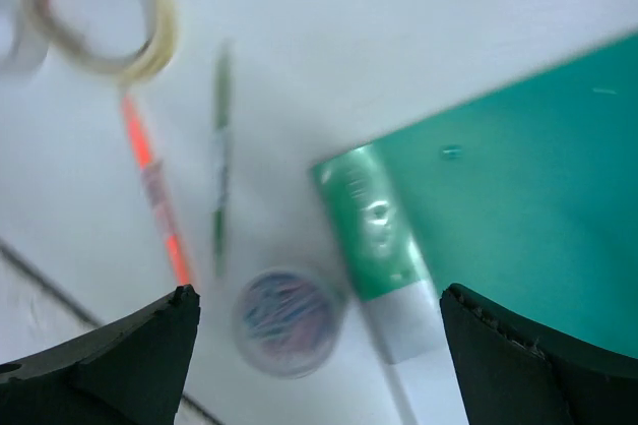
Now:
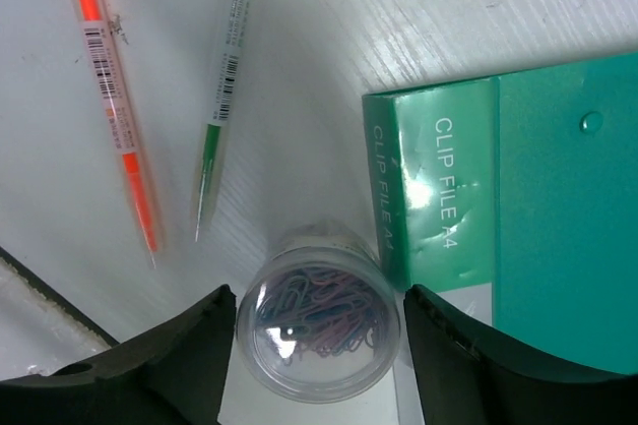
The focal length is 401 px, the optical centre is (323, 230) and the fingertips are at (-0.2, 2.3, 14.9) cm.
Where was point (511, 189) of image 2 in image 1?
[410, 207]
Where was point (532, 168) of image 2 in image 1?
[419, 190]
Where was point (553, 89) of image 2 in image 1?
[411, 140]
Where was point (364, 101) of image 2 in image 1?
[307, 173]
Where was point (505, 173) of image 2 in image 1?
[403, 197]
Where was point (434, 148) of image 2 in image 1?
[350, 191]
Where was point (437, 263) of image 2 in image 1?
[380, 270]
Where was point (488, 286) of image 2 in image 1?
[422, 283]
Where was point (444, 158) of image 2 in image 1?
[357, 196]
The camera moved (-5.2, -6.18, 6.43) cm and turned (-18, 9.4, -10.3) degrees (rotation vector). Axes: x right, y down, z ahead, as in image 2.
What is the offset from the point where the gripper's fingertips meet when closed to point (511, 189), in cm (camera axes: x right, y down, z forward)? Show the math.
In image 1: (410, 207)
Lens distortion: small
Without the rotation = (410, 207) rotated by (18, -9.4, 10.3) degrees = (361, 88)
Parallax in x = 361 - 511 = -150 px
Pixels from centre = 361 - 323 = 38 px
Depth = (focal length * move right - pixels from centre * move ahead) / parallax = (401 * (-5.2) - 38 * 6.43) / (-150) = (-2085.2 - 244.34) / (-150) = -2329.54 / (-150) = 15.5 cm
Right of the camera = (x - centre x) * depth / focal length = (511 - 323) * 15.5 / 401 = 7.3 cm
Down from the camera = (y - centre y) * depth / focal length = (189 - 230) * 15.5 / 401 = -1.6 cm
Offset = (right, down, depth) - fingertips = (7.3, -1.6, 15.5) - (-0.2, 2.3, 14.9) = (7.5, -3.9, 0.6) cm
Would closing now pinch that exact spot? no
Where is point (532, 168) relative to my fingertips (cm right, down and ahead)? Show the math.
In image 1: (419, 190)
Lens distortion: small
Without the rotation = (419, 190) rotated by (18, -9.4, 10.3) degrees = (374, 71)
Parallax in x = 374 - 532 = -158 px
Pixels from centre = 374 - 323 = 51 px
Depth = (focal length * move right - pixels from centre * move ahead) / parallax = (401 * (-5.2) - 51 * 6.43) / (-158) = (-2085.2 - 327.93) / (-158) = -2413.13 / (-158) = 15.3 cm
Right of the camera = (x - centre x) * depth / focal length = (532 - 323) * 15.3 / 401 = 8.0 cm
Down from the camera = (y - centre y) * depth / focal length = (168 - 230) * 15.3 / 401 = -2.4 cm
Offset = (right, down, depth) - fingertips = (8.0, -2.4, 15.3) - (-0.2, 2.3, 14.9) = (8.2, -4.7, 0.4) cm
Would closing now pinch that exact spot? no
